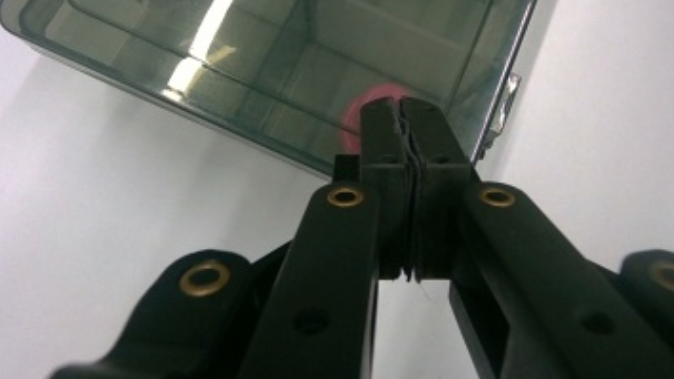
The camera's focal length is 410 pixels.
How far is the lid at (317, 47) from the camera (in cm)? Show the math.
True span: about 13.2 cm
Edges: (40, 47), (515, 47)
Apparent span = 515 - 40 = 475 px
Depth = focal length * true span / apparent span = 410 * 13.2 / 475 = 11.4 cm
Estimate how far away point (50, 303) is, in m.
0.136
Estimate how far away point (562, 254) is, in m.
0.063
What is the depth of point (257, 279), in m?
0.064
